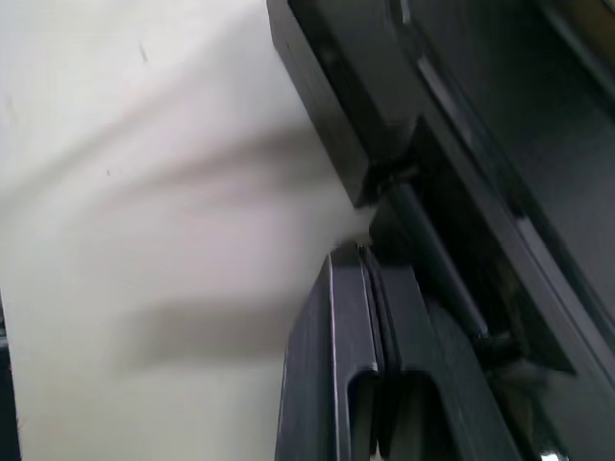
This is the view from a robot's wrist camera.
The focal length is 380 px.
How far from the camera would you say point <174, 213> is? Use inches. 4.2 in
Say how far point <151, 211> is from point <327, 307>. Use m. 0.064 m
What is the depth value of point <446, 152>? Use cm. 7.0 cm
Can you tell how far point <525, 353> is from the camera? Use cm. 6.5 cm
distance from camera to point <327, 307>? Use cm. 7.0 cm
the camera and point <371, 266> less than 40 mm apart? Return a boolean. false
